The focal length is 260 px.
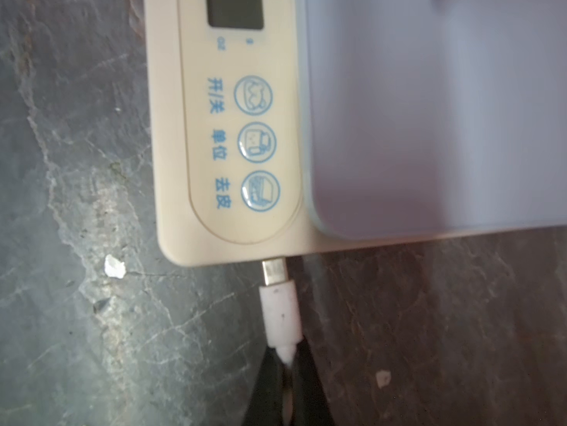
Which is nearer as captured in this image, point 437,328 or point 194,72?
point 194,72

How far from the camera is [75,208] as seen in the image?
0.092 metres

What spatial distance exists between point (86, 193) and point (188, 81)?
0.054 meters

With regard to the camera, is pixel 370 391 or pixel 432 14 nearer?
pixel 432 14

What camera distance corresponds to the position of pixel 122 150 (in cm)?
9.5

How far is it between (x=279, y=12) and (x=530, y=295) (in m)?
0.163

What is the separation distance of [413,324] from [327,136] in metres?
0.089

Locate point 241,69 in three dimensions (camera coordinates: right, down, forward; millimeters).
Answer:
(-14, -44, 84)

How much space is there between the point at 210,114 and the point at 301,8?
0.042 m

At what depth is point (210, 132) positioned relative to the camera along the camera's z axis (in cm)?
8.1

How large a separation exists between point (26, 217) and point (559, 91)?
0.648ft

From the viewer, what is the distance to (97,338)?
0.093 meters

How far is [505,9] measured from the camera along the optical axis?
3.72 inches

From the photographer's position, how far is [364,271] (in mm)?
113

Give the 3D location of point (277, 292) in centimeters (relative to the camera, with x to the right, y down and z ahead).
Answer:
(-0.2, 2.4, 8.6)

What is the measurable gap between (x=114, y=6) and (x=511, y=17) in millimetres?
147

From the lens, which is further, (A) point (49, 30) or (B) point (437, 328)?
(B) point (437, 328)

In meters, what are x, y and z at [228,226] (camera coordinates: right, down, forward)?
(-0.017, 0.004, 0.081)

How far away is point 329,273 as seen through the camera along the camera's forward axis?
0.110 m

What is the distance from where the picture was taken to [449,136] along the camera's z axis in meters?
0.087

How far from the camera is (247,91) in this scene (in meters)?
0.084
